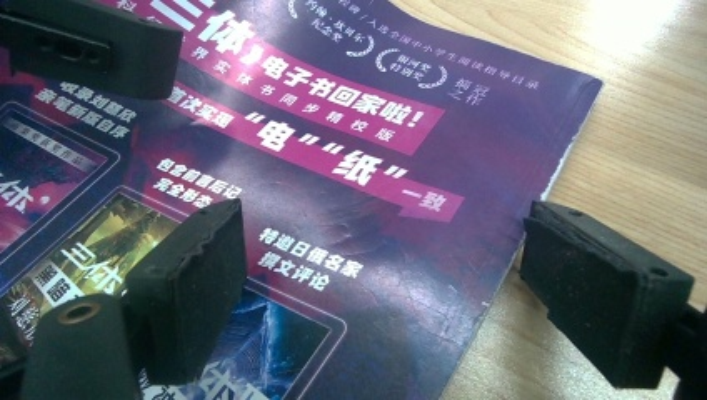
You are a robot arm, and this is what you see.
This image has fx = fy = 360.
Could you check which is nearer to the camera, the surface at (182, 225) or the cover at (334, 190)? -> The surface at (182, 225).
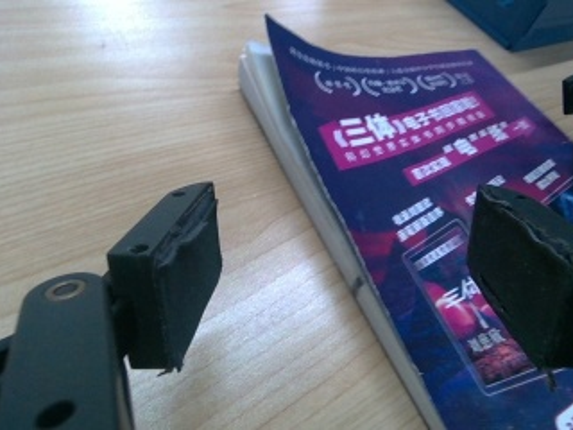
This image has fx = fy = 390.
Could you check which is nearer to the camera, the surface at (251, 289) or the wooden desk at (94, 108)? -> The surface at (251, 289).
